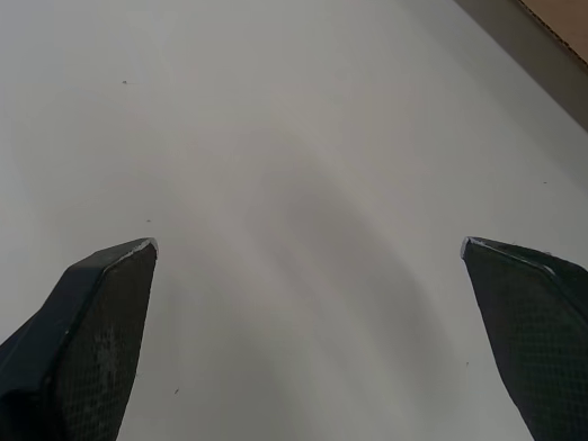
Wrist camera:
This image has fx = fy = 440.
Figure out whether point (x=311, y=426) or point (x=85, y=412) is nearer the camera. Point (x=85, y=412)
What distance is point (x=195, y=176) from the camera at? 16.5 centimeters
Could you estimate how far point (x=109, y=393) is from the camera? 7.0 centimeters
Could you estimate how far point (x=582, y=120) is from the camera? 16.1 centimeters
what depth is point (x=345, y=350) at 14.2 centimeters
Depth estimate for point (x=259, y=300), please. 14.9 centimeters
